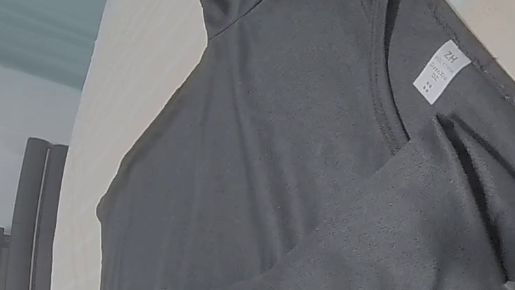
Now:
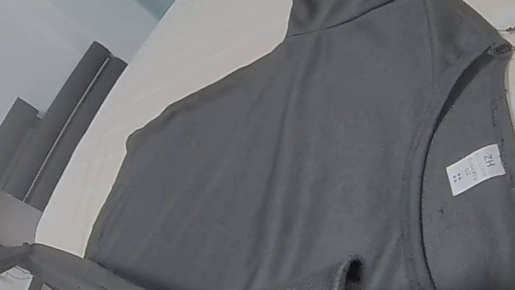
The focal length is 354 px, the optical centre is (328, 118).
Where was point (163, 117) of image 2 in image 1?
[122, 173]
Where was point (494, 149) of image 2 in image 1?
[450, 45]
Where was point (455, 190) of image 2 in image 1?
[430, 99]
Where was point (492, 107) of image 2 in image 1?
[432, 9]
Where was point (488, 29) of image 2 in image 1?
out of view
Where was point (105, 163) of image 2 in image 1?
[86, 244]
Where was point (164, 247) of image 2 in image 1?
out of view
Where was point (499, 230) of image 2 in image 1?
[490, 114]
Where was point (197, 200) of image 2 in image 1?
[187, 233]
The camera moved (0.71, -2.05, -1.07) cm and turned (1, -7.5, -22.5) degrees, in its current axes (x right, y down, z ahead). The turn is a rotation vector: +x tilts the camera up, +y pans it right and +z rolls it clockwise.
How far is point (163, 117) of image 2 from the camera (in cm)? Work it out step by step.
In image 1: (122, 173)
Lens distortion: too large to triangulate
Depth by eye ≈ 52.1 cm
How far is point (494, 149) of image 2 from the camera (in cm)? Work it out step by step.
In image 1: (450, 45)
Lens distortion: too large to triangulate
Depth by eye ≈ 18.4 cm
